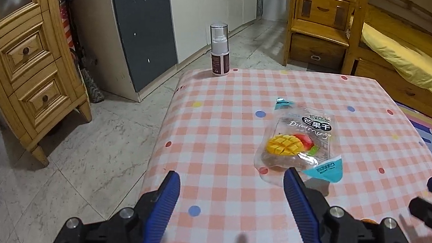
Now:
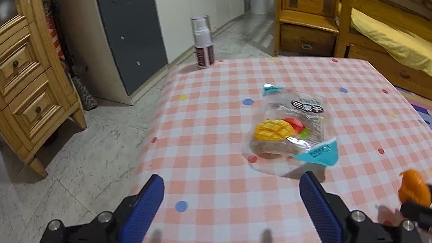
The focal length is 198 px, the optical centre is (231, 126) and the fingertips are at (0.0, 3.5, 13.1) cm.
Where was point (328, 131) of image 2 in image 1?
[334, 149]
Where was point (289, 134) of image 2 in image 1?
[299, 150]
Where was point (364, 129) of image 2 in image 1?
[368, 148]
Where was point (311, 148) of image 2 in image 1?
[318, 165]
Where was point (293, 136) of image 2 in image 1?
[302, 152]
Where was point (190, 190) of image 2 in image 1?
[203, 196]
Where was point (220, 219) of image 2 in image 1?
[230, 225]
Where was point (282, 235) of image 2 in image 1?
out of view
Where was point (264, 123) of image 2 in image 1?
[276, 138]
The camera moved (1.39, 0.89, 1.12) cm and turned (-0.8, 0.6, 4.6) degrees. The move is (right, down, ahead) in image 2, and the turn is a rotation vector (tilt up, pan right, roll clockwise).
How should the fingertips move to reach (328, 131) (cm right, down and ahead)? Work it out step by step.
Same point in image 1: (334, 149)
Lens distortion: too large to triangulate
Estimated depth: about 21.8 cm
Right of the camera: about 11.7 cm
Down from the camera: about 0.7 cm
From the fingertips = (right, down, depth) - fingertips = (11.7, 0.7, 21.8) - (0.0, 3.5, 13.1) = (11.7, -2.8, 8.7) cm
Would closing now pinch that exact spot? no
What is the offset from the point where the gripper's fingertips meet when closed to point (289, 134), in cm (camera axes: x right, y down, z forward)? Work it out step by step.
Same point in image 1: (299, 150)
Lens distortion: small
With the camera's turn undone = (299, 150) rotated by (0.8, -0.6, -4.6) degrees = (298, 142)
Parallax in x = 298 - 289 = 9 px, too small to triangulate
Estimated depth: about 18.9 cm
Right of the camera: about 5.7 cm
Down from the camera: about 0.8 cm
From the fingertips = (right, down, depth) - fingertips = (5.7, 0.8, 18.9) - (0.0, 3.5, 13.1) = (5.7, -2.7, 5.8) cm
Would closing now pinch that exact spot? no
